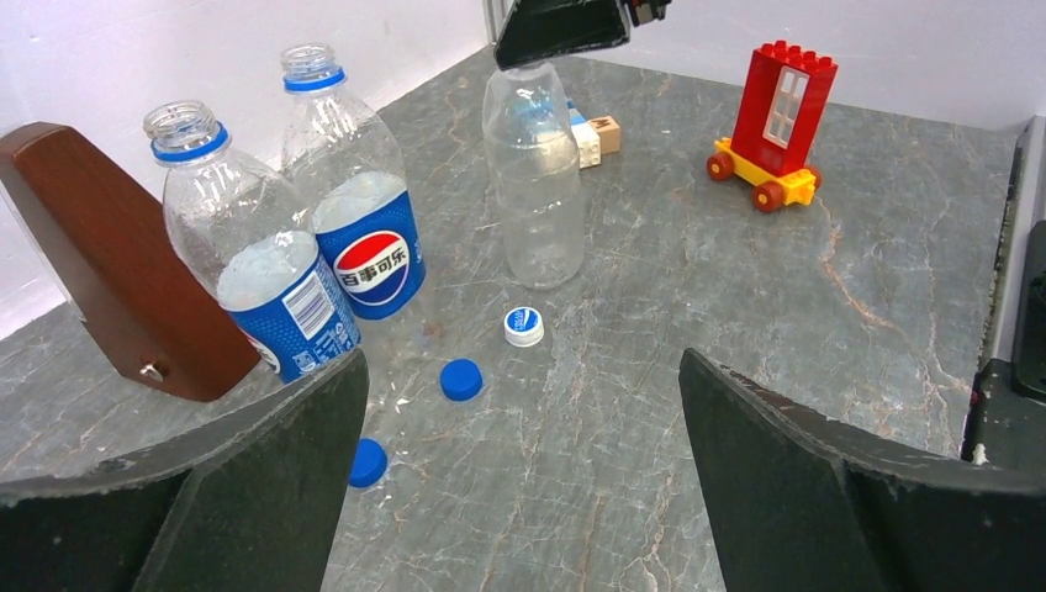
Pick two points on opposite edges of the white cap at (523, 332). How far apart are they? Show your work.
Real span: about 3.1 cm
Edges: (523, 307), (523, 347)
Apparent span = 347 - 307 = 40 px
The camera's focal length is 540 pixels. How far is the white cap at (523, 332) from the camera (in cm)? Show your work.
Depth = focal length * real span / apparent span = 540 * 3.1 / 40 = 41.9 cm
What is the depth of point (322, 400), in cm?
11.6
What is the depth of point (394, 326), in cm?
44.0
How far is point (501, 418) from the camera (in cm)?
37.3
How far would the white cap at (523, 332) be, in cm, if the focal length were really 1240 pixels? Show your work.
Depth = focal length * real span / apparent span = 1240 * 3.1 / 40 = 96.1 cm
